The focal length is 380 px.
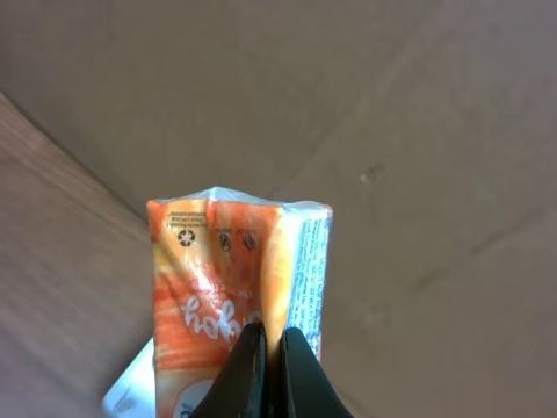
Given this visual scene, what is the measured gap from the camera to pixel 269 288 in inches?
3.56

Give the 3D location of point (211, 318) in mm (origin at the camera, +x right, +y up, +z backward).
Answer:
(-18, -30, -103)

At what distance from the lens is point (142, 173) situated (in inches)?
15.85

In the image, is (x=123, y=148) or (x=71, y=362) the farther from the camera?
(x=123, y=148)

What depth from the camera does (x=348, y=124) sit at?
279mm

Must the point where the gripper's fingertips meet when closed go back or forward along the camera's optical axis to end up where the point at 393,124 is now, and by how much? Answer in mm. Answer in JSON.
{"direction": "forward", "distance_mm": 170}

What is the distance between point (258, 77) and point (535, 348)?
1.009 feet

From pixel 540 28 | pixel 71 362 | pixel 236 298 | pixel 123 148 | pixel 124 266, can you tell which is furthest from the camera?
pixel 123 148

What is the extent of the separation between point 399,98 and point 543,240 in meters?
0.139

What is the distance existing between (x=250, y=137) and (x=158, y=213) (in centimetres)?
22.5

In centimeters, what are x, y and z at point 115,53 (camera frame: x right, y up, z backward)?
(-15.3, 14.5, -35.0)

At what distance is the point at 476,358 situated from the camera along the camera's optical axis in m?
0.326

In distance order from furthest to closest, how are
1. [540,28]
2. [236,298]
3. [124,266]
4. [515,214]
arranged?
[124,266] > [515,214] > [540,28] > [236,298]

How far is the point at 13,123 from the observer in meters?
0.403

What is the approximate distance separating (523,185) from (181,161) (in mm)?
287

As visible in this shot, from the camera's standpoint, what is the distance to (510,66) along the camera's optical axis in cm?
21.9

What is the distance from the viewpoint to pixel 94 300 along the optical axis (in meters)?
0.339

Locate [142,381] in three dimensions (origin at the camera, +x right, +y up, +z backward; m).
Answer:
(-0.098, -0.124, -0.269)

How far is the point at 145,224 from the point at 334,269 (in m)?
0.213

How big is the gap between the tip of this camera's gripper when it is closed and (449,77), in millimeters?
212

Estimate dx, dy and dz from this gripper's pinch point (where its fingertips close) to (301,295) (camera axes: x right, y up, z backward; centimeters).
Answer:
(0.6, 1.2, -0.3)

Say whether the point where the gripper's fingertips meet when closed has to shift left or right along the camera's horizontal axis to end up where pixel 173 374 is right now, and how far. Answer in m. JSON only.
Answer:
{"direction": "left", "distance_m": 0.029}

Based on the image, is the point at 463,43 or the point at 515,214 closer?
the point at 463,43

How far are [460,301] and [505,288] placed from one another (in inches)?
1.43

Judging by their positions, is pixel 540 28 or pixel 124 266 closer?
pixel 540 28

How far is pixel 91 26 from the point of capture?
0.350m

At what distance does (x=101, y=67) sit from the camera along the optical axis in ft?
1.199
